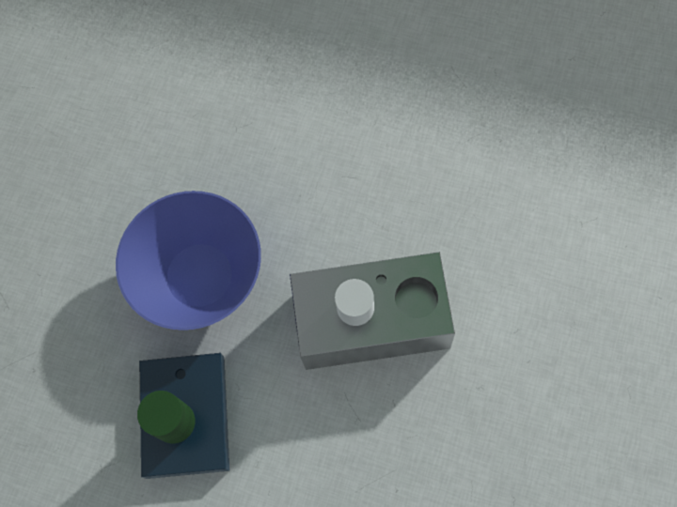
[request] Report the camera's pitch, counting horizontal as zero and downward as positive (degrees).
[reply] 71 degrees
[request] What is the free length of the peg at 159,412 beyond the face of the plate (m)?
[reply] 0.041 metres
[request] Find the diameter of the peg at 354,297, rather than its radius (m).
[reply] 0.024 metres
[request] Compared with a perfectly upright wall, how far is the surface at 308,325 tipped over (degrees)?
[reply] 90 degrees
